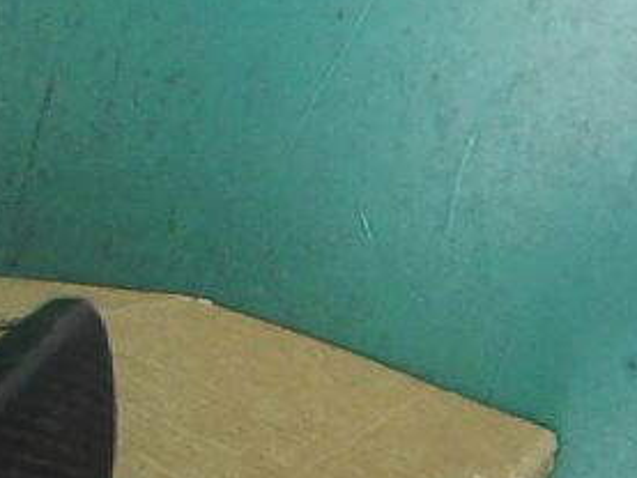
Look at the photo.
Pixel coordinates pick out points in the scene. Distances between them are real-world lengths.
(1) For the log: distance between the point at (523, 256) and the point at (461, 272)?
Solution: 17 mm
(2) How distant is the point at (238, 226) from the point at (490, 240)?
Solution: 69 mm
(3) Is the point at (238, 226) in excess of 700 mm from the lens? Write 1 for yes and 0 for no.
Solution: 0
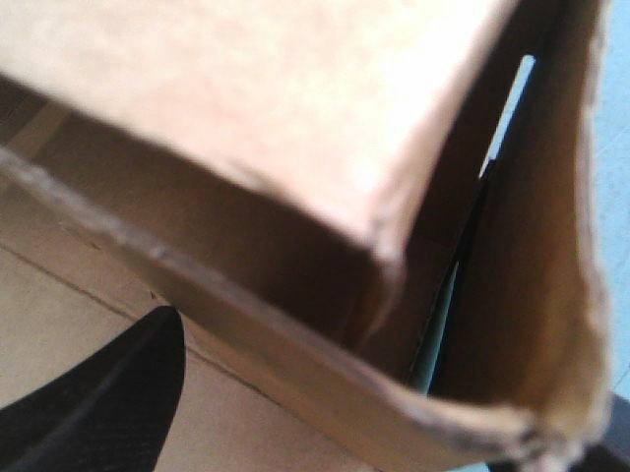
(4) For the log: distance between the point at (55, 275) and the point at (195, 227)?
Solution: 74 mm
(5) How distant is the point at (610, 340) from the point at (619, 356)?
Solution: 13 mm
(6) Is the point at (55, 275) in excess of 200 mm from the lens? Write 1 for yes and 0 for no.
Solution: 1
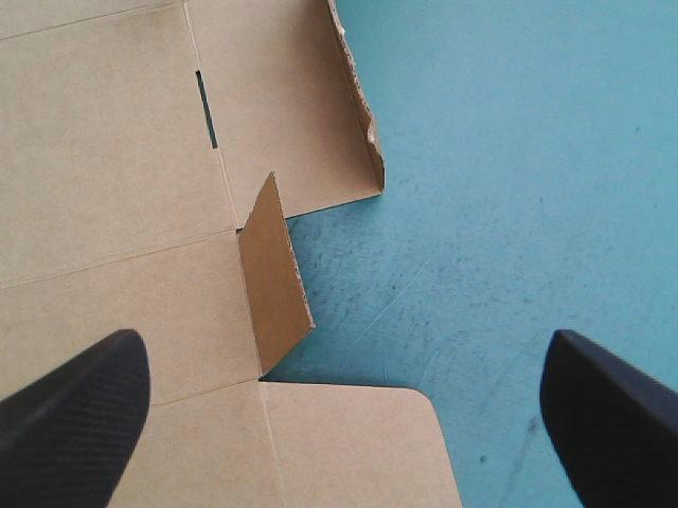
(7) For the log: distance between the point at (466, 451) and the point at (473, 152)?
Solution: 197 mm
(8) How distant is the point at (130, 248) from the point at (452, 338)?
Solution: 221 mm
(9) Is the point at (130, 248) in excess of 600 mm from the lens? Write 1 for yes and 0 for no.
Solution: 0
